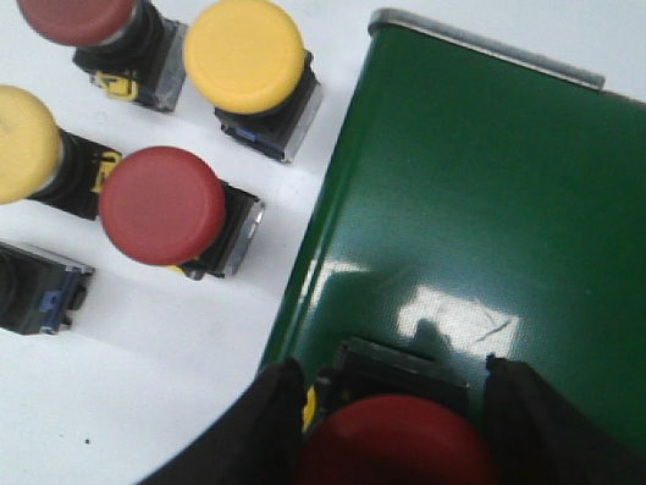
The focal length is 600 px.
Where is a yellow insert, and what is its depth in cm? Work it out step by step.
Location: (246, 51)
Endpoints: (185, 57), (304, 57)
Apparent size = 304 - 185 = 119 px
Real size ≈ 3.8 cm
Distance from the camera = focal length · real size / apparent size = 600 · 3.8 / 119 = 19.2 cm
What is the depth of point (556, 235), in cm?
19.7
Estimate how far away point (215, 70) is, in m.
0.191
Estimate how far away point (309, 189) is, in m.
0.263
